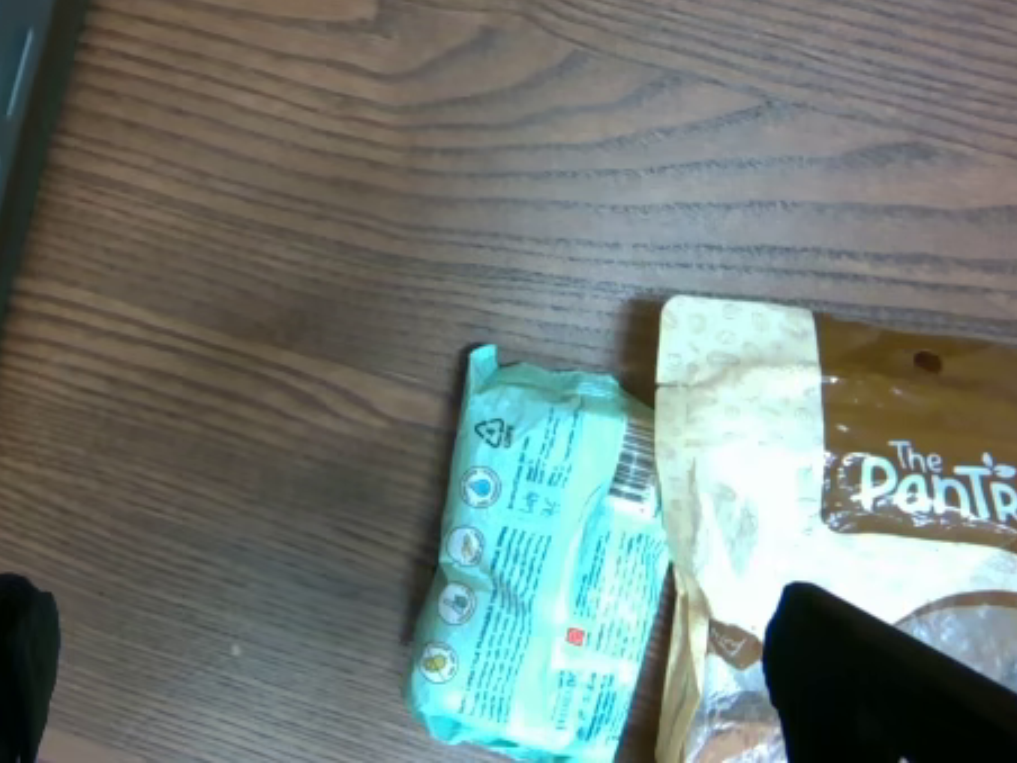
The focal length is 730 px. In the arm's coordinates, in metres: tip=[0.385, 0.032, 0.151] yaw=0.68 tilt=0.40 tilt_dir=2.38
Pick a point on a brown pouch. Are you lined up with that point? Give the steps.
Brown pouch: pixel (889, 460)
Spot straight below the gripper: (424, 432)
Gap right in the picture: about 0.129 m
Gap up in the picture: about 0.002 m
Picture right, in the arm's axes = (cos(yaw), sin(yaw)) = (cos(0.68), sin(0.68)) = (0.778, 0.629)
Picture up, in the arm's axes = (-sin(yaw), cos(yaw)) = (-0.629, 0.778)
Move = gap right * picture right + gap up * picture up = 0.129 * (0.778, 0.629) + 0.002 * (-0.629, 0.778) = (0.099, 0.083) m
New position = tip + move = (0.385, 0.032) + (0.099, 0.083) = (0.484, 0.115) m
Length of the move = sqrt(0.099^2 + 0.083^2) = 0.129 m
Lined up (within 0.02 m)? 0.129 >= 0.02, so no
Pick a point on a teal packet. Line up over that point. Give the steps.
Teal packet: pixel (541, 608)
Spot straight below the gripper: (424, 432)
Gap right in the picture: about 0.037 m
Gap up in the picture: about -0.051 m
Picture right, in the arm's axes = (cos(yaw), sin(yaw)) = (cos(0.68), sin(0.68)) = (0.778, 0.629)
Picture up, in the arm's axes = (-sin(yaw), cos(yaw)) = (-0.629, 0.778)
Move = gap right * picture right + gap up * picture up = 0.037 * (0.778, 0.629) + (-0.051) * (-0.629, 0.778) = (0.061, -0.016) m
New position = tip + move = (0.385, 0.032) + (0.061, -0.016) = (0.446, 0.016) m
Length of the move = sqrt(0.061^2 + (-0.016)^2) = 0.063 m
Lined up to begin with (within 0.02 m)? 0.063 >= 0.02, so no
